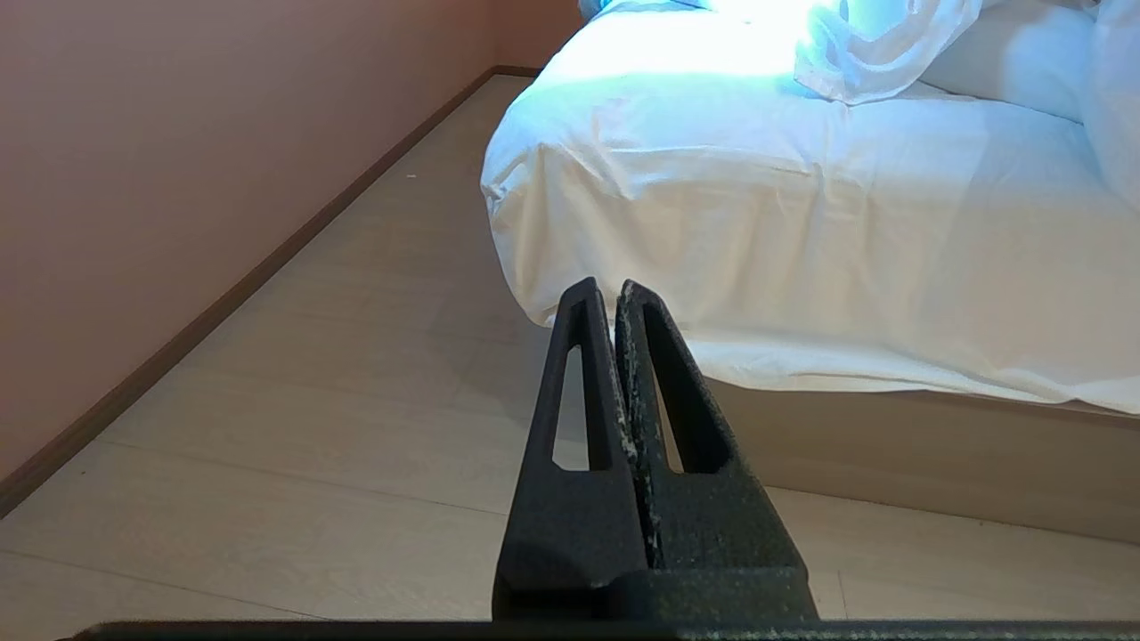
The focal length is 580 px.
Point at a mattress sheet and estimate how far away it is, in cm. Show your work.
Pixel: (880, 246)
Edge pixels: (780, 389), (867, 104)
Size in pixels = √((867 − 780)² + (389 − 104)²) = 298 px
Physical size ≈ 32.4 cm
Depth = focal length × physical size ÷ size in pixels = 580 × 32.4 ÷ 298 = 63.1 cm
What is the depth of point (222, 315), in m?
1.22
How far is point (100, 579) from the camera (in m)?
0.78
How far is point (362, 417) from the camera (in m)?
1.01
